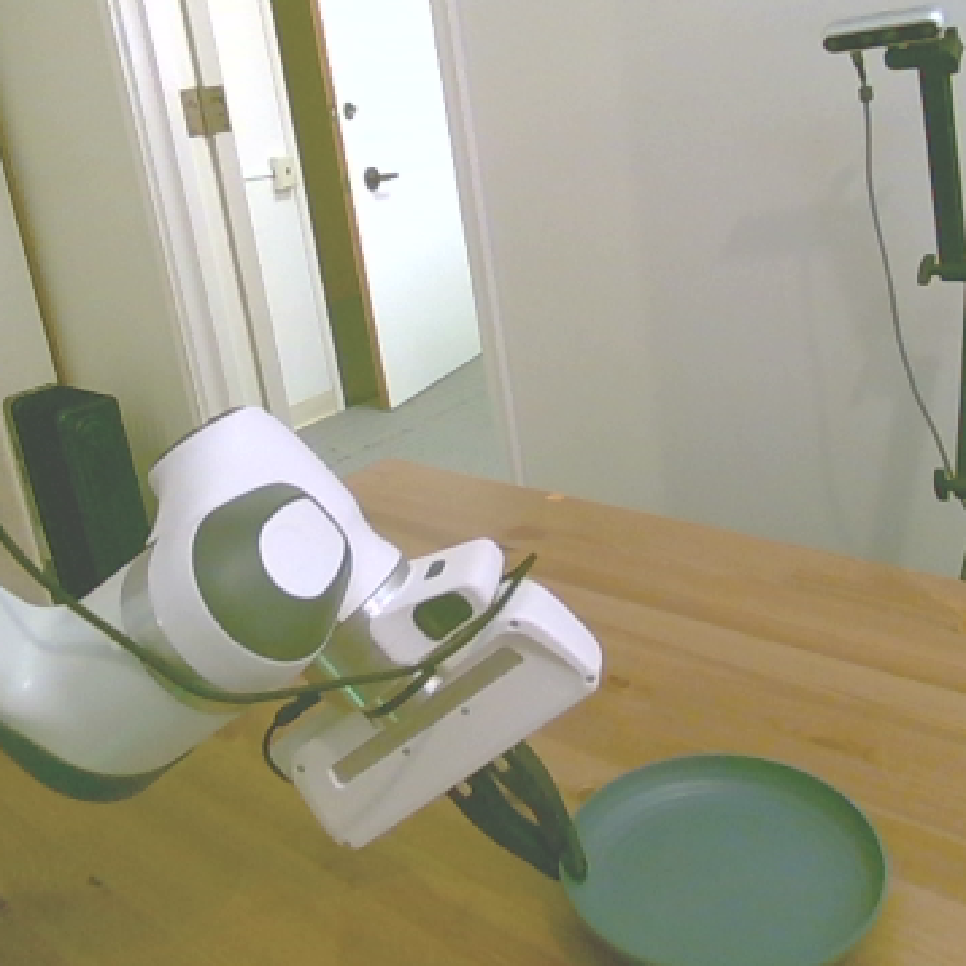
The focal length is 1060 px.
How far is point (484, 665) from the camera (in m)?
0.605
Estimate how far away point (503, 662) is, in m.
0.604
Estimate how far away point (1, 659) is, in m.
0.504
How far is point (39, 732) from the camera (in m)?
0.506
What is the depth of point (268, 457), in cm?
58.0
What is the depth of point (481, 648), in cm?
60.0
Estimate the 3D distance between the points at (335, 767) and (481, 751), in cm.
9.0
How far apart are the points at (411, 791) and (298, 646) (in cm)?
17.6
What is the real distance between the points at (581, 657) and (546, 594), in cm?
4.2
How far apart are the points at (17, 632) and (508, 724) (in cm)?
26.5
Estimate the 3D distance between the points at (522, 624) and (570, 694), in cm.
5.3
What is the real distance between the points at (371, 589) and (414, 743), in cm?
10.3
